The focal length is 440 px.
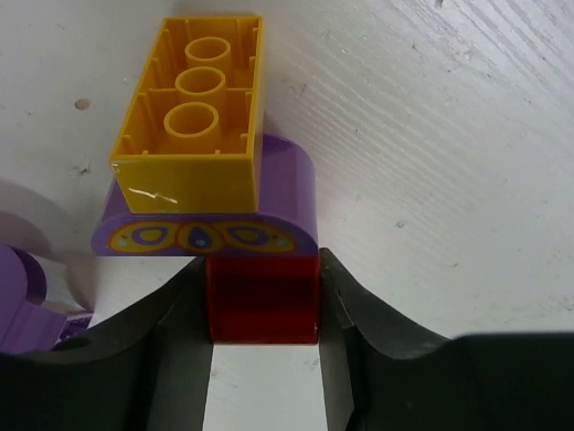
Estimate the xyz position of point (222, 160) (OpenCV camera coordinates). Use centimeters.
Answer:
(-1.4, -1.2, 9.3)

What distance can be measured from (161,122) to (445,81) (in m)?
0.096

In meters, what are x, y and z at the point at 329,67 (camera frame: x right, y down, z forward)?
(0.014, -0.050, 0.146)

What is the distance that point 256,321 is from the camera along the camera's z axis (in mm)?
130

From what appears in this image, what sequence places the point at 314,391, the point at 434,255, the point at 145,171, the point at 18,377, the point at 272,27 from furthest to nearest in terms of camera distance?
the point at 314,391, the point at 434,255, the point at 272,27, the point at 145,171, the point at 18,377

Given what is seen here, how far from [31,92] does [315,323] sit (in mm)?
127

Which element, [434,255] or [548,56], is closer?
[548,56]

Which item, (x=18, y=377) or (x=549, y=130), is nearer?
(x=18, y=377)

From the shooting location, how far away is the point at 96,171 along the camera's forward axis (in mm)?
168

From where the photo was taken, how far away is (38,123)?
15.8 centimetres

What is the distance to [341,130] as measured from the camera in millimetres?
157

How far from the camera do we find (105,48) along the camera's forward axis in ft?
0.471

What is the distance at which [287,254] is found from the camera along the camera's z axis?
0.389 feet

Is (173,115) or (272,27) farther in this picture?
(272,27)

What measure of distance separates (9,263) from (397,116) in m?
0.151

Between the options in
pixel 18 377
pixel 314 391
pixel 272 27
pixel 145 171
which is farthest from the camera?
pixel 314 391

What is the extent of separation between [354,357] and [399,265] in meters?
0.122

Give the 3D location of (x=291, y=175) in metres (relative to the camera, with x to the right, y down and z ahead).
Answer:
(0.001, -0.011, 0.122)

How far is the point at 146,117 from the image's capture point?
0.351ft

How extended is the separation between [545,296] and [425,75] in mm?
119

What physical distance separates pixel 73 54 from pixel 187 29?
4.6 cm

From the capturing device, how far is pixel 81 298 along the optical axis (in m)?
0.202

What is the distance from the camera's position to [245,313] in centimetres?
13.0
